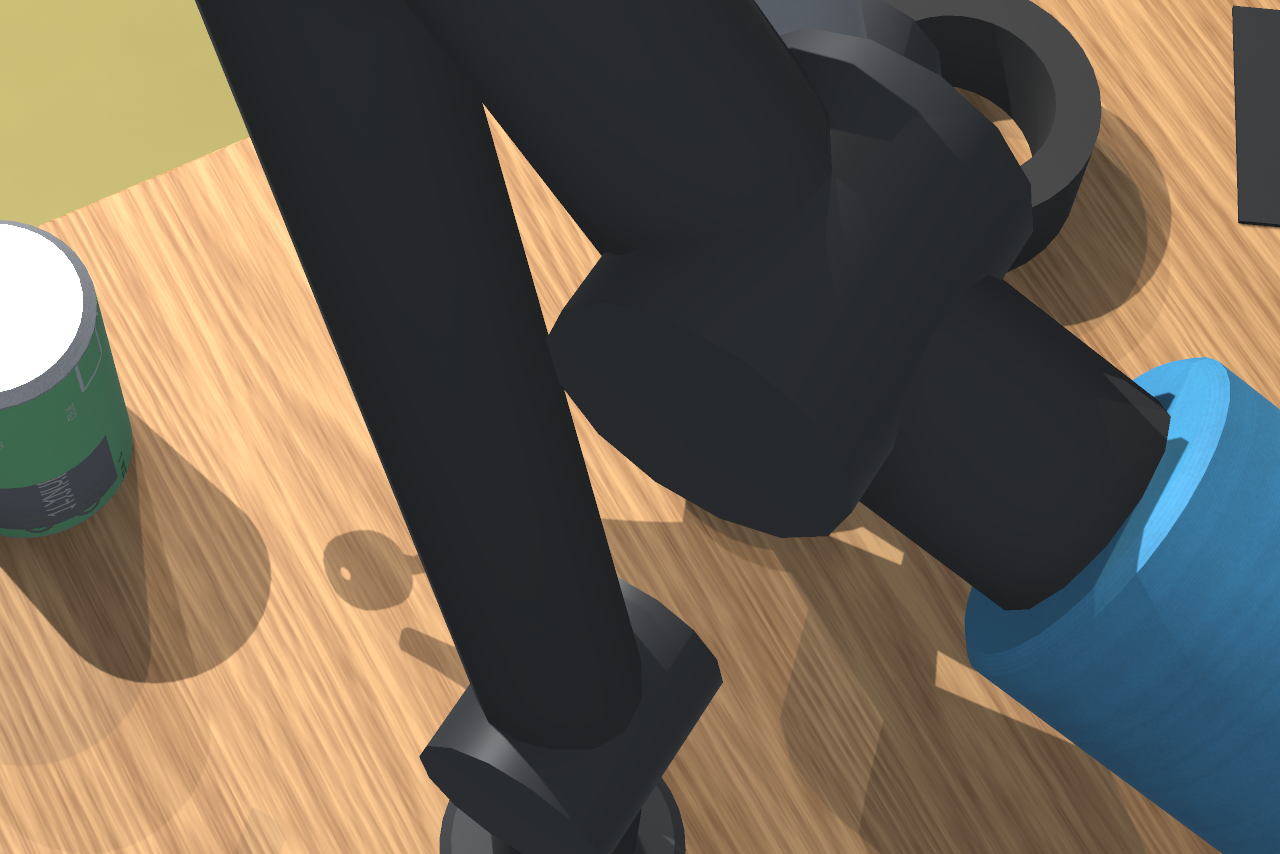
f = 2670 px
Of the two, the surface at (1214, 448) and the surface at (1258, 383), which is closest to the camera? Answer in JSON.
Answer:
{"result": "surface at (1214, 448)"}
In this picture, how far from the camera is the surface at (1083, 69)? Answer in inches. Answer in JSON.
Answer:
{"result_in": 41.0}
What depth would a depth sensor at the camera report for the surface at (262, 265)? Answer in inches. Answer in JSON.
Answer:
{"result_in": 40.8}
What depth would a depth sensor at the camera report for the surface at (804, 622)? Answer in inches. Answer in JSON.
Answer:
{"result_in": 38.6}
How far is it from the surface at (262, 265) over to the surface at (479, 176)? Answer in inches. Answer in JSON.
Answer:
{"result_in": 19.0}
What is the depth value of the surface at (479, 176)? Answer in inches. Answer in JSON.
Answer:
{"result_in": 22.4}
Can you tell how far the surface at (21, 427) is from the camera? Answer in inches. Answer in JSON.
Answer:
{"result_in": 35.5}
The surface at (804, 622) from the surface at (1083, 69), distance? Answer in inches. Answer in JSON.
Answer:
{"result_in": 9.7}
